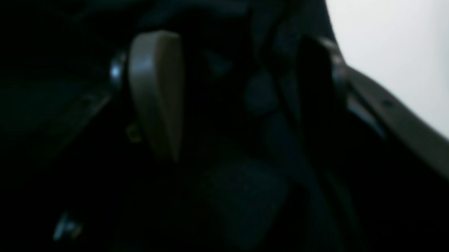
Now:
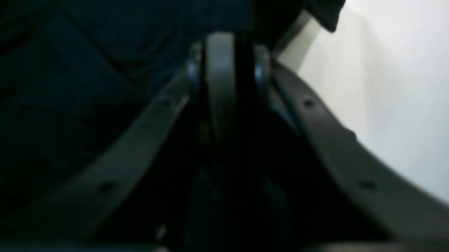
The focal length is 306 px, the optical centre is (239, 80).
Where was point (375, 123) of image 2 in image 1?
out of view
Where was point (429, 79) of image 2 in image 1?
out of view
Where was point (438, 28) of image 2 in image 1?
out of view
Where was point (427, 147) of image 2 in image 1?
out of view
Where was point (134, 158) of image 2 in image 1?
on the gripper
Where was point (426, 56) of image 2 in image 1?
out of view
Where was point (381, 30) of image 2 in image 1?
out of view
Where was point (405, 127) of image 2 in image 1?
out of view
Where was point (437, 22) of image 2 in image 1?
out of view
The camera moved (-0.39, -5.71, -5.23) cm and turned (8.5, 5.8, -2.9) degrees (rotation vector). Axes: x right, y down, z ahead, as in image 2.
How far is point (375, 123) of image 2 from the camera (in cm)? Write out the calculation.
In image 1: out of view, so can't triangulate
Estimated depth ≈ 20.7 cm
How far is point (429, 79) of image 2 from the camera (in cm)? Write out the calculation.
In image 1: out of view, so can't triangulate
Estimated depth ≈ 22.6 cm
